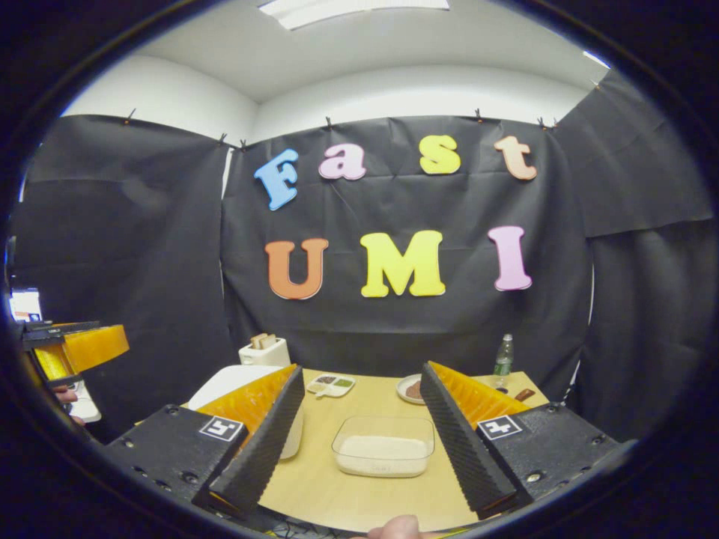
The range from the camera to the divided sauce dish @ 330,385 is 79.9cm.
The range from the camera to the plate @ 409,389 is 75.1cm.
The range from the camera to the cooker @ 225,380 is 47.2cm.
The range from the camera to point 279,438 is 8.0cm.
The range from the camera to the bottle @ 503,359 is 66.5cm.
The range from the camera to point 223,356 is 106.7cm.
